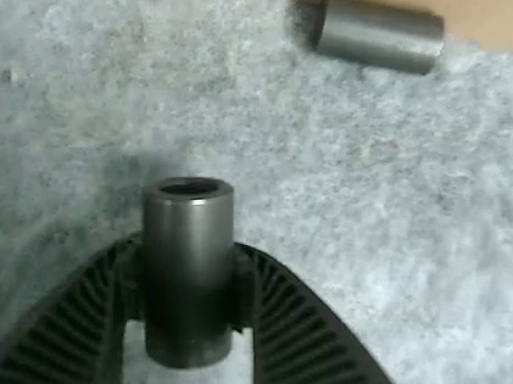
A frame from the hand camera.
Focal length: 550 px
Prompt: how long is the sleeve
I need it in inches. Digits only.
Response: 1.5

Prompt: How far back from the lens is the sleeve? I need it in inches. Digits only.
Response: 4.2

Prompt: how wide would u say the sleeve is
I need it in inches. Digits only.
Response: 0.8

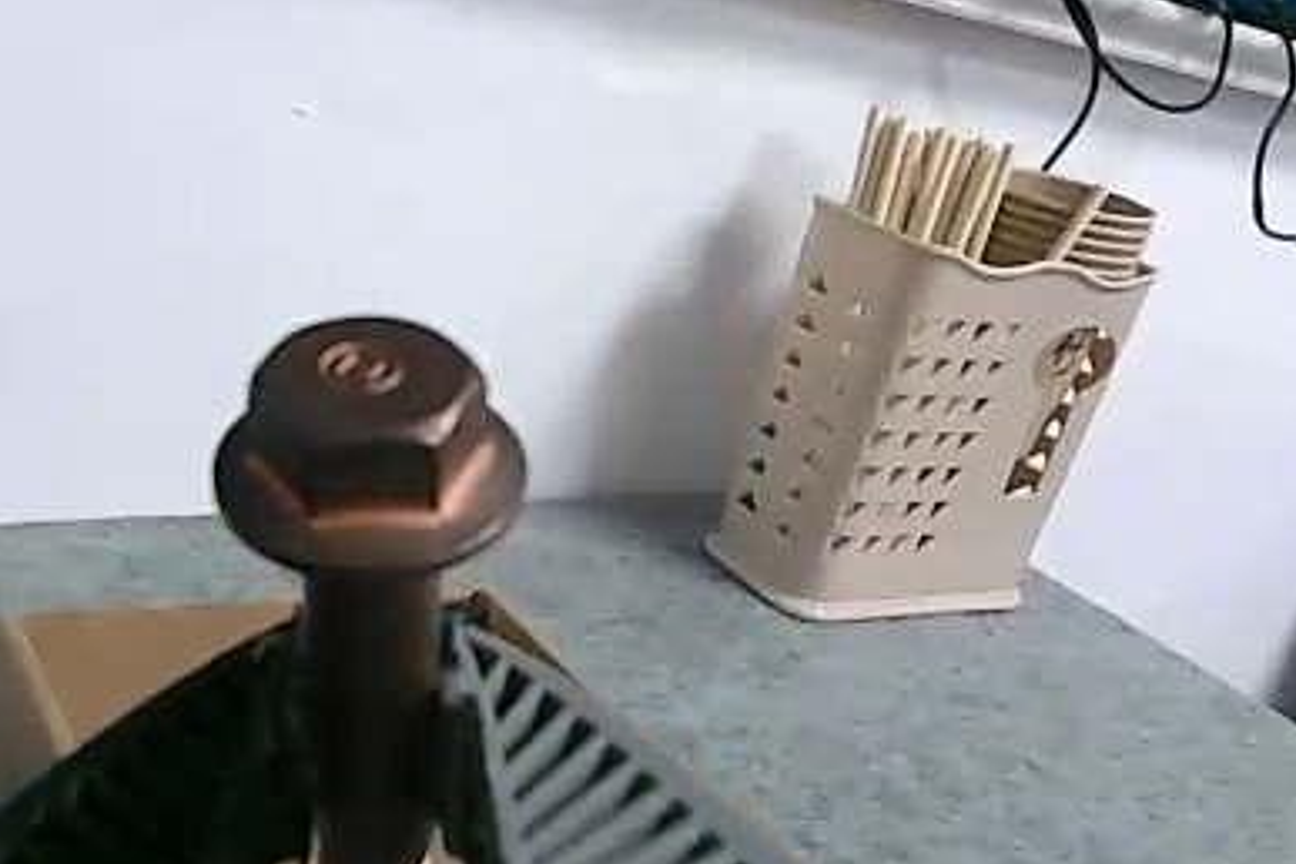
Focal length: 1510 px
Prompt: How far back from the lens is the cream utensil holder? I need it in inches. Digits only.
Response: 24.5

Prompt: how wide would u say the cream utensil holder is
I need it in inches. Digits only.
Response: 5.7

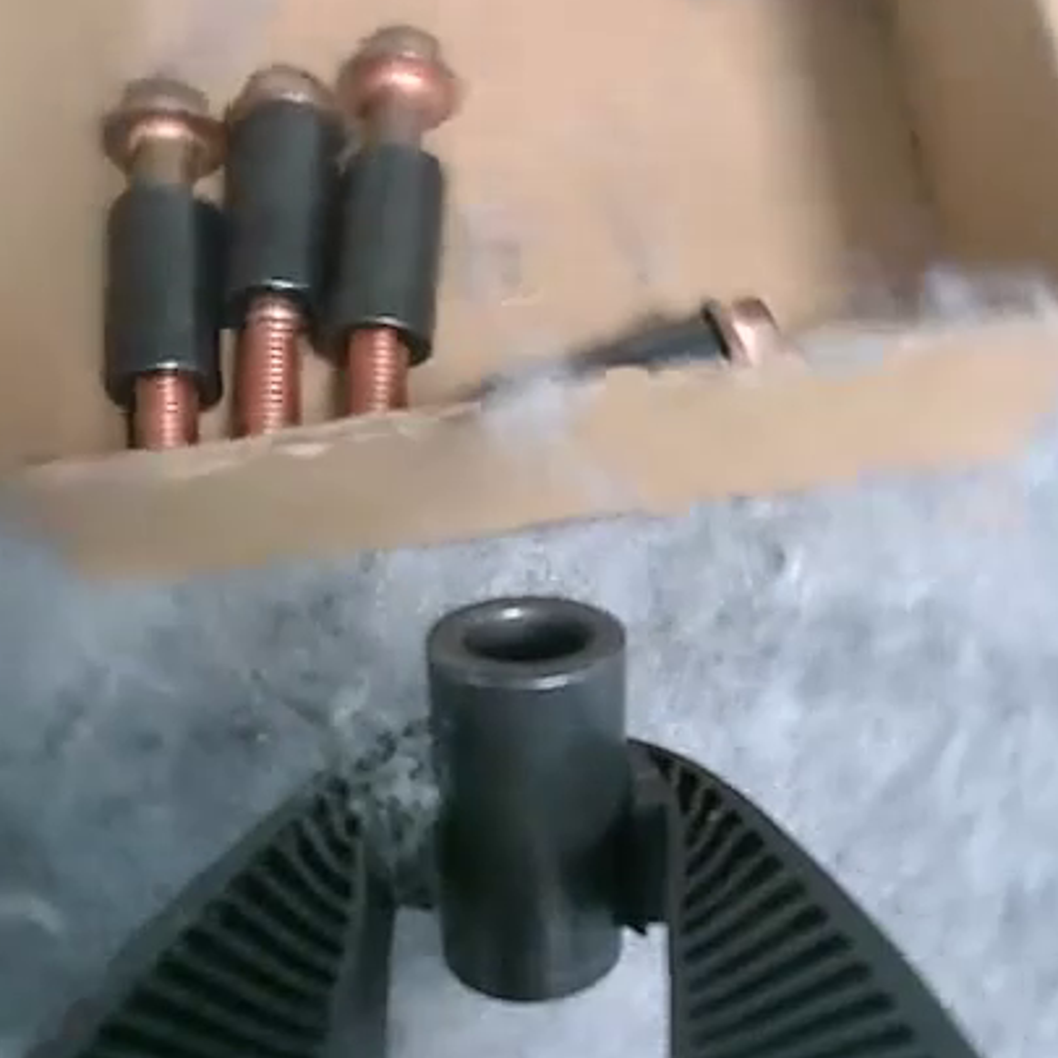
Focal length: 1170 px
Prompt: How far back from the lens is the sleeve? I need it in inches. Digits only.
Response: 4.0

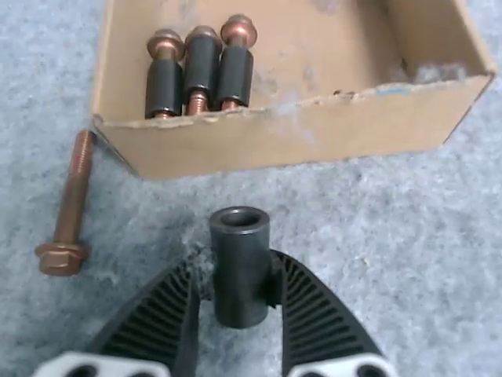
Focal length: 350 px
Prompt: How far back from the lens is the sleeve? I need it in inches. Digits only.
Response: 4.0

